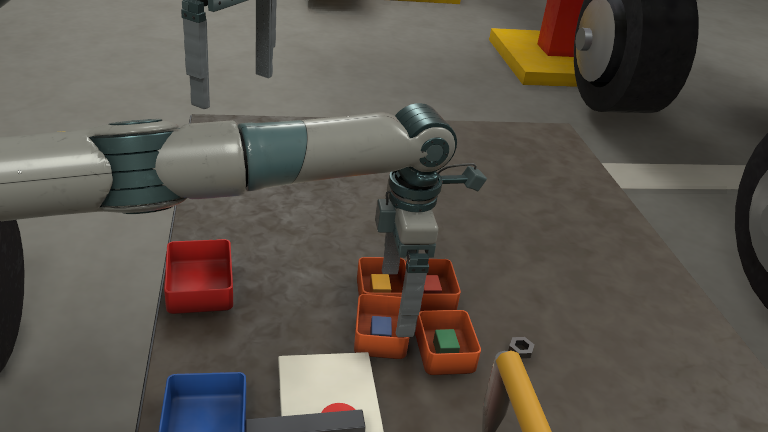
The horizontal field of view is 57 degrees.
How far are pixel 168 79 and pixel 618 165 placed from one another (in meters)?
2.520

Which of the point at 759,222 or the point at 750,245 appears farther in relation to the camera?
the point at 750,245

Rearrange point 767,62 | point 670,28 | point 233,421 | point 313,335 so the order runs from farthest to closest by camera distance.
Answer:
point 767,62 → point 670,28 → point 313,335 → point 233,421

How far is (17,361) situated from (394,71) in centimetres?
290.3

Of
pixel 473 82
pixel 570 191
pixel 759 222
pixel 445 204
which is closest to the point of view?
pixel 445 204

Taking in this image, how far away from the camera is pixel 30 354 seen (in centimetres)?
221.0

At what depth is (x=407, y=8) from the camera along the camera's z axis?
5.564 m

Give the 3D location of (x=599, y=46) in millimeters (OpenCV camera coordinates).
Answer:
(1115, -877, 3655)

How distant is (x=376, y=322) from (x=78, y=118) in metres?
2.964

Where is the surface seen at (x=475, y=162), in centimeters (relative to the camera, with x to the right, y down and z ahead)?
(20.3, -11.9, 157.0)

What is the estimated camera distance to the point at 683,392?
1041mm

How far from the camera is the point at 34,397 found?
81.66 inches

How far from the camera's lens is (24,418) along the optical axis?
2.010 metres

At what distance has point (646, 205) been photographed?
3365 millimetres

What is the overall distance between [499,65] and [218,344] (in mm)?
4011

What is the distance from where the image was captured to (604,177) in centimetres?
157.1

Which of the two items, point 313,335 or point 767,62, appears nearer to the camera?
point 313,335

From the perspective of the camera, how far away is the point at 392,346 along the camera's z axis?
1021mm

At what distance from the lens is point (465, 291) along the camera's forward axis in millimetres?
1187

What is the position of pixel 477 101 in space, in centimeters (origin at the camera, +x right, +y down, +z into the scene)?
(55.4, -67.9, 418.9)

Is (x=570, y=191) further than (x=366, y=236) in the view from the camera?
Yes

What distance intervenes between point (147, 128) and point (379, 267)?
1.688 ft

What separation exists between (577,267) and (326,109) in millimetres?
2784
